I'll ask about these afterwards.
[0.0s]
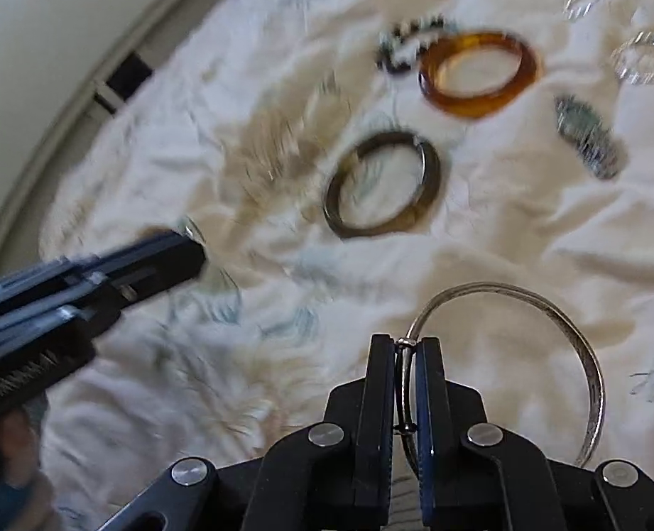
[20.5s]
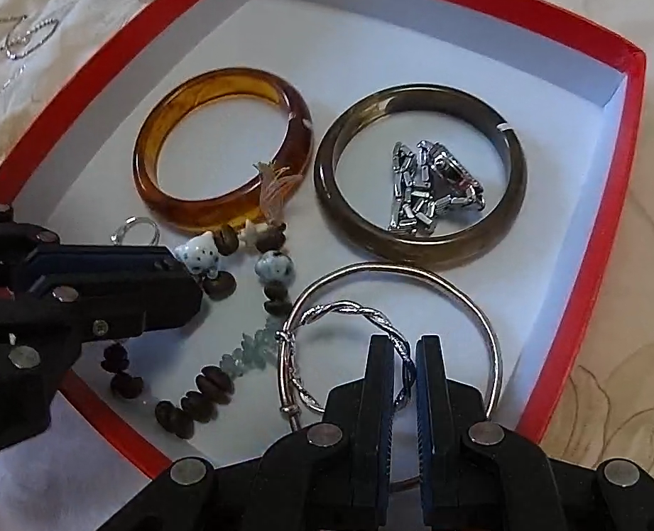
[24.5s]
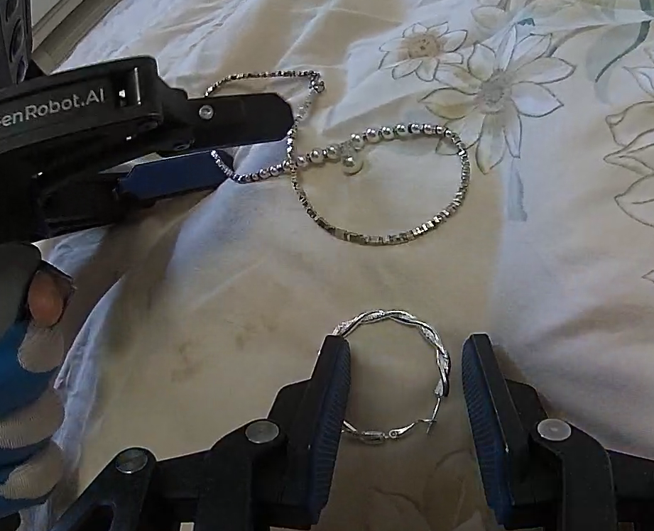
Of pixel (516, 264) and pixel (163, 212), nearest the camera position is pixel (516, 264).
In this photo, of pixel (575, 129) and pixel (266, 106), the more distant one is pixel (266, 106).
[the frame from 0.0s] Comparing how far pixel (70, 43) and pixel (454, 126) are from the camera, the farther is pixel (70, 43).
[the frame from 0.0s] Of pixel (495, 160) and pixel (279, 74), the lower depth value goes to pixel (495, 160).
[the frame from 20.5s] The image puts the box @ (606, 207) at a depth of 104mm.
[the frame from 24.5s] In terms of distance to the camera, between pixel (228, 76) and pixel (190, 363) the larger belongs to pixel (228, 76).
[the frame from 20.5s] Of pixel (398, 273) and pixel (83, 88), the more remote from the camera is pixel (83, 88).
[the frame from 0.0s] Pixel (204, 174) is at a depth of 349mm.
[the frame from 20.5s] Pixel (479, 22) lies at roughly 159mm from the camera.
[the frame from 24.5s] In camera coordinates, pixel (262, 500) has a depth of 69mm.
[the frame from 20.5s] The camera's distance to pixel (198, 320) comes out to 143mm.
